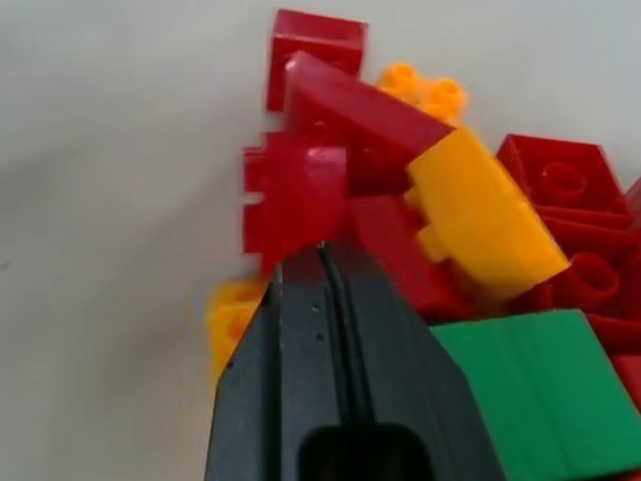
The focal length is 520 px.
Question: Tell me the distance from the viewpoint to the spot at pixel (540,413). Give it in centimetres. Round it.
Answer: 10

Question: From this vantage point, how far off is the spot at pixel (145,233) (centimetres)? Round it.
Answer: 15

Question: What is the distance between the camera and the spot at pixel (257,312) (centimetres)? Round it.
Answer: 8

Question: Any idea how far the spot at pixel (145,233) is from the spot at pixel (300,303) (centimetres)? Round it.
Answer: 9

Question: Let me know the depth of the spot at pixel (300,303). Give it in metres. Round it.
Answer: 0.07

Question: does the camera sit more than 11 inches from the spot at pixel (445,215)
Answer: No.

